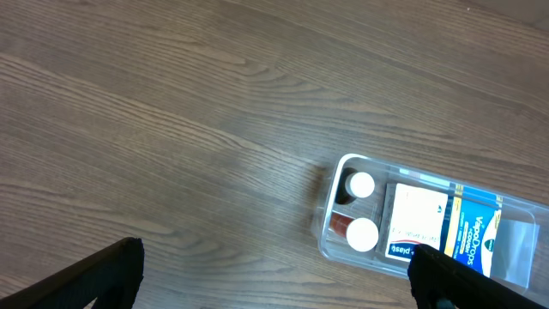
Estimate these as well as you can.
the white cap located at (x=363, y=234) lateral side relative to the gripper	right
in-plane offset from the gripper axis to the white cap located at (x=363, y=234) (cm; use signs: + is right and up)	[9.2, -13.0]
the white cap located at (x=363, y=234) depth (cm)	29.0
